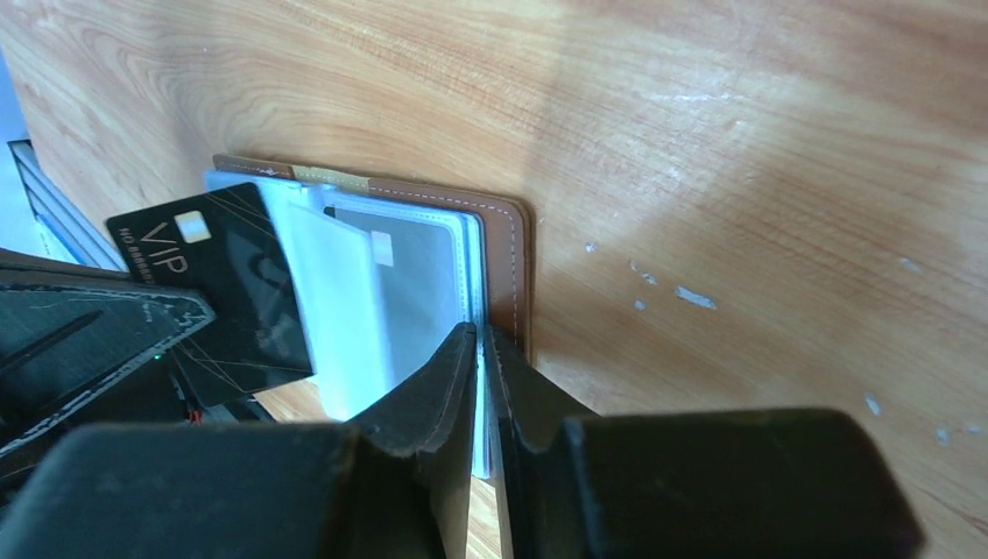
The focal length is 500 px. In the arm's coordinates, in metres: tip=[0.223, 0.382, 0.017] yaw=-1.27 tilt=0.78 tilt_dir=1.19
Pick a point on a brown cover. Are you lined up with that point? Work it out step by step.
Brown cover: pixel (502, 212)
Going straight down, the gripper lands at: (485, 326)
Offset right in the picture: about 0.010 m
Offset up in the picture: about 0.039 m
Picture right, in the arm's axes = (cos(yaw), sin(yaw)) = (cos(-1.27), sin(-1.27)) = (0.296, -0.955)
Picture up, in the arm's axes = (-sin(yaw), cos(yaw)) = (0.955, 0.296)
Move = offset right * picture right + offset up * picture up = 0.010 * (0.296, -0.955) + 0.039 * (0.955, 0.296) = (0.040, 0.002) m
Target = tip + move = (0.223, 0.382) + (0.040, 0.002) = (0.263, 0.384) m
Length of the move = sqrt(0.040^2 + 0.002^2) = 0.040 m
Lined up (within 0.02 m)? 0.040 >= 0.02, so no
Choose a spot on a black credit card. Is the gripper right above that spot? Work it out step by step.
Black credit card: pixel (197, 243)
Going straight down, the gripper lands at: (485, 326)
Offset right in the picture: about -0.116 m
Offset up in the picture: about 0.012 m
Picture right, in the arm's axes = (cos(yaw), sin(yaw)) = (cos(-1.27), sin(-1.27)) = (0.296, -0.955)
Picture up, in the arm's axes = (-sin(yaw), cos(yaw)) = (0.955, 0.296)
Move = offset right * picture right + offset up * picture up = -0.116 * (0.296, -0.955) + 0.012 * (0.955, 0.296) = (-0.023, 0.114) m
Target = tip + move = (0.223, 0.382) + (-0.023, 0.114) = (0.200, 0.496) m
Length of the move = sqrt((-0.023)^2 + 0.114^2) = 0.116 m
Lined up (within 0.02 m)? 0.116 >= 0.02, so no
